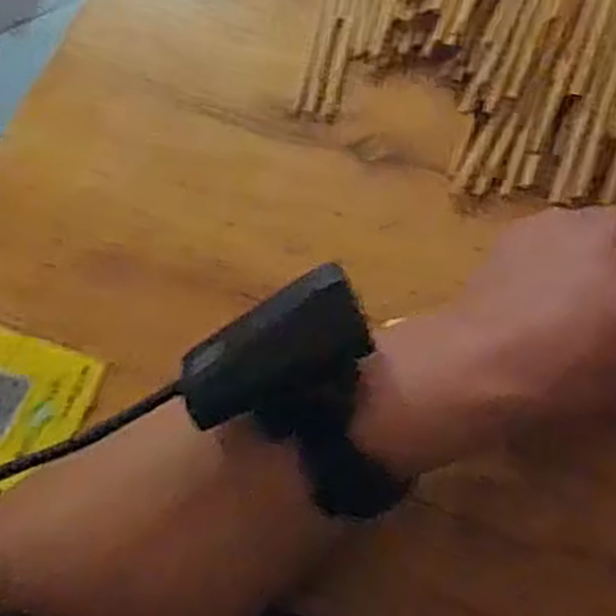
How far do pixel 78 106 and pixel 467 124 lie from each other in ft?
0.753

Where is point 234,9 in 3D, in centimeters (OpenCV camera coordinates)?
(-4.6, -18.5, 51.5)

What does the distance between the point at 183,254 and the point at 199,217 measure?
0.023m

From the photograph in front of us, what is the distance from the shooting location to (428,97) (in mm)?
467

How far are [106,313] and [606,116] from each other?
28.2 centimetres

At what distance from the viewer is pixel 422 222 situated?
1.483 feet

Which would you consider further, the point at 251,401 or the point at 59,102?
the point at 59,102

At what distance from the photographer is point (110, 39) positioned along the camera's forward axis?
52.4 cm

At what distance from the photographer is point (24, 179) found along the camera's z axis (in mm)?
492

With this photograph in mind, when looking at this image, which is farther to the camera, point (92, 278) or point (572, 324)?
point (92, 278)

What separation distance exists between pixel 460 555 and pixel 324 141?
22.5cm

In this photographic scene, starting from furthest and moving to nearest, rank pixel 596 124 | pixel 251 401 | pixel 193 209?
pixel 193 209, pixel 596 124, pixel 251 401

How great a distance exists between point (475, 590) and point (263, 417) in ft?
0.458

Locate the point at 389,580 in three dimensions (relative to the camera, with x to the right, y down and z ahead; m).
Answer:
(0.037, 0.116, 0.398)

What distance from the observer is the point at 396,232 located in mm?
453

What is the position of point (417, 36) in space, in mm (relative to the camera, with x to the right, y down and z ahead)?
(63, -157, 474)

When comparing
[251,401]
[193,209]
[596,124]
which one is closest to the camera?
[251,401]

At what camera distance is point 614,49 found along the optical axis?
438 mm

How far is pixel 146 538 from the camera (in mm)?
347

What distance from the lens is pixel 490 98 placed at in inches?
17.84

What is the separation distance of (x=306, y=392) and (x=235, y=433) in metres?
0.036

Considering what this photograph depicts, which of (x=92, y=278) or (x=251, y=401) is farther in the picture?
(x=92, y=278)

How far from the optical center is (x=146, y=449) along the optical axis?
0.352m
